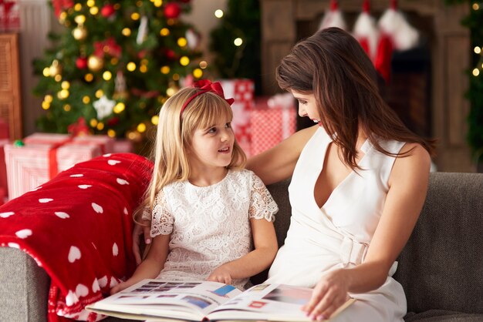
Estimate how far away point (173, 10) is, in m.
4.555
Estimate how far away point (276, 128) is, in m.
4.555
